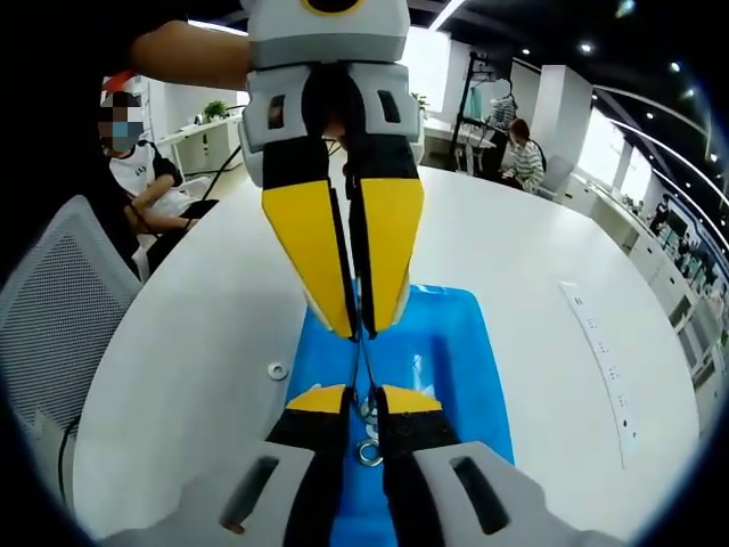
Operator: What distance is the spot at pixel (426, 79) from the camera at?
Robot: Around 2.910 m.
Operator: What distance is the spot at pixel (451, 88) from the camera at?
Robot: Around 2.946 m.
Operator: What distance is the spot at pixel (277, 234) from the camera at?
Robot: Around 0.065 m.
